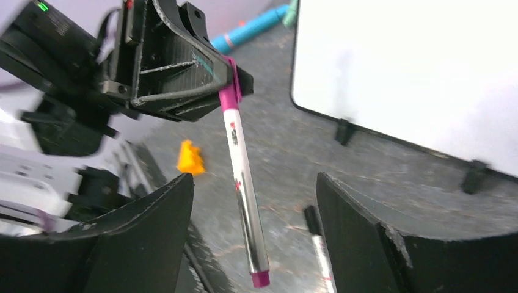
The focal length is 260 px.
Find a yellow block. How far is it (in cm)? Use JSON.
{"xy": [189, 159], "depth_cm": 49.6}
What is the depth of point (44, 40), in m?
0.219
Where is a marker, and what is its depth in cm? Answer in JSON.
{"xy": [310, 210], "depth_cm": 34.0}
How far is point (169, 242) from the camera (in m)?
0.100
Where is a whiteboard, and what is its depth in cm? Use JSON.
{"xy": [405, 66], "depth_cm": 28.7}
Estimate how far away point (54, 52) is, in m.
0.225
